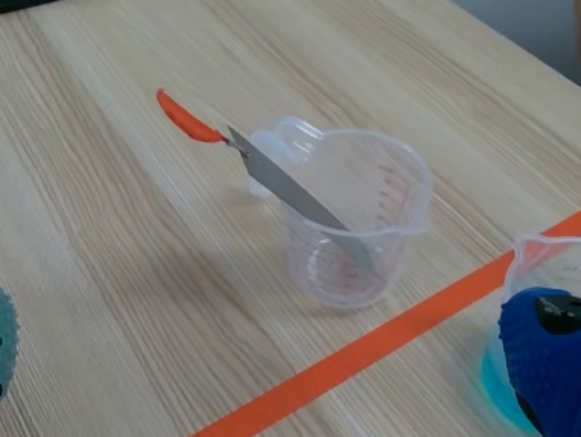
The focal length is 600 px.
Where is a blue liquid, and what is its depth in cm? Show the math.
Pixel: (499, 393)
Edge pixels: (480, 364), (522, 430)
Apparent span = √((522 - 480)² + (430 - 364)²) = 78 px
Real span ≈ 4.5 cm
Distance from the camera = focal length · real span / apparent span = 600 · 4.5 / 78 = 34.6 cm
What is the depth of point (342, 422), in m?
0.355
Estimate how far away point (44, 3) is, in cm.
61.1
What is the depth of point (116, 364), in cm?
37.1
